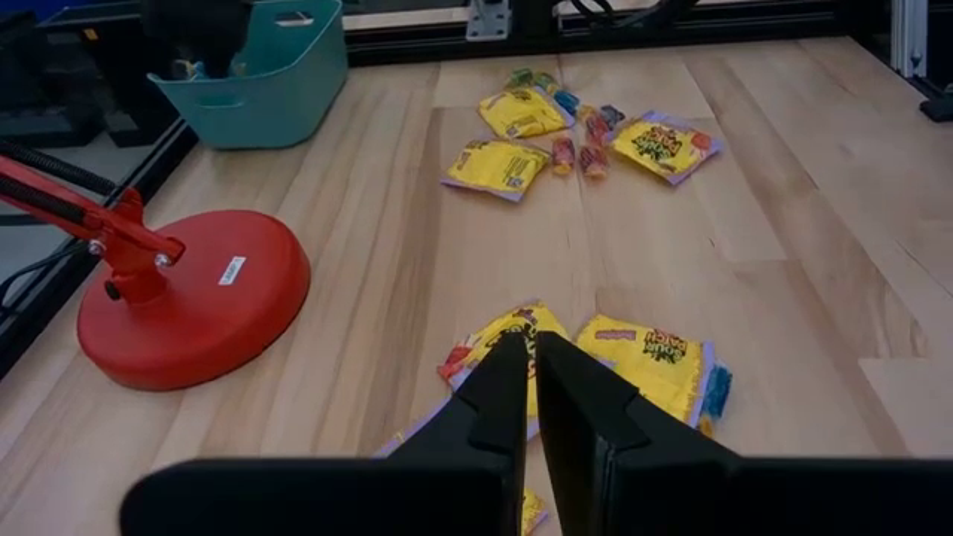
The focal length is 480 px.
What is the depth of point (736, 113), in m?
0.457
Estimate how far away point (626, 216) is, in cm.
36.9
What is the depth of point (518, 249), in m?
0.354
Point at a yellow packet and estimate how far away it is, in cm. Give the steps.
Location: (521, 112)
Endpoints: (486, 121), (556, 104)
Apparent size = √((556 − 486)² + (121 − 104)²) = 72 px
Actual size ≈ 7.3 cm
Distance = focal length × actual size / apparent size = 480 × 7.3 / 72 = 48.7 cm
